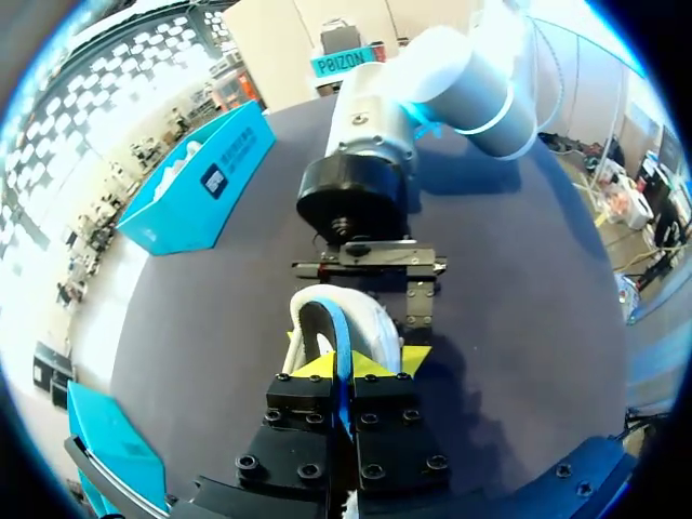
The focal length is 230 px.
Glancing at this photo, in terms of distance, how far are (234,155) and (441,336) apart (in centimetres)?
48.2

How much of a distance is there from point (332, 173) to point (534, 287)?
23.4 cm

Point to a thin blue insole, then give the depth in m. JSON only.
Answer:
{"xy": [338, 337], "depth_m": 0.104}

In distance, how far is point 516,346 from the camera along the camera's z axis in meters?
0.164

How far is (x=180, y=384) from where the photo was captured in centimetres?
24.0

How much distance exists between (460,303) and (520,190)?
206 millimetres

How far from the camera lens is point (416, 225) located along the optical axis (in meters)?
0.268

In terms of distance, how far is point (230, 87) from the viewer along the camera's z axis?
8.681ft

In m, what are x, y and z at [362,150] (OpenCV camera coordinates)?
(0.017, -0.102, 0.187)

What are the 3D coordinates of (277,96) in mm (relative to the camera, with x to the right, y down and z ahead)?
(-724, -1817, 1908)

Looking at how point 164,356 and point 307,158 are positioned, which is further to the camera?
point 307,158

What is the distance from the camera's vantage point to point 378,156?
0.612 ft

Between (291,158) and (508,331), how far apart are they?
19.20 inches

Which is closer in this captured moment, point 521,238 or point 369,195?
point 369,195

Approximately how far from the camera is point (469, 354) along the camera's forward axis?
178 mm

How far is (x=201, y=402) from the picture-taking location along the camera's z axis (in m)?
0.219

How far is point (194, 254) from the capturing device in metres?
0.379

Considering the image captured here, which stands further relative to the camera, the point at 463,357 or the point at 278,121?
the point at 278,121
